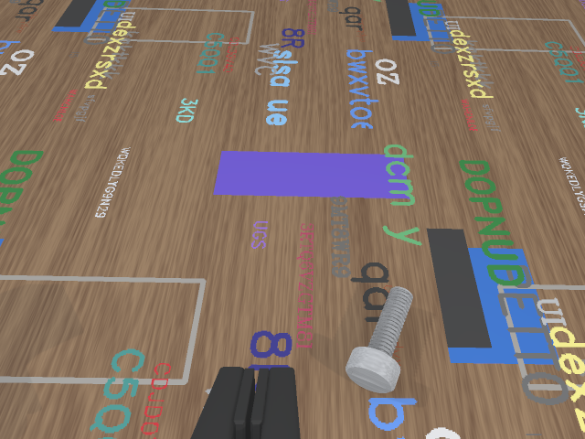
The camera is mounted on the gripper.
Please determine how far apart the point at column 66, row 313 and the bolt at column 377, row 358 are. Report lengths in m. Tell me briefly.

Around 0.154 metres, point to point.

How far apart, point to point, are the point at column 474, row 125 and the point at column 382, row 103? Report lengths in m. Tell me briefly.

Looks like 0.068 metres.

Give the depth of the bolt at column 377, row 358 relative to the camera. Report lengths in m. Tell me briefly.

Depth: 0.205 metres.

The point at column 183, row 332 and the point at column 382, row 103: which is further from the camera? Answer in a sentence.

The point at column 382, row 103 is further away.

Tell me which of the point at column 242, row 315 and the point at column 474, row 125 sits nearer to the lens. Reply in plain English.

The point at column 242, row 315, by the look of it.

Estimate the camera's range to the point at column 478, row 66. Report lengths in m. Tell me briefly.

Approximately 0.387 metres.

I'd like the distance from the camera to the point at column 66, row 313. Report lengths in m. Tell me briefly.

Somewhere near 0.248 metres.

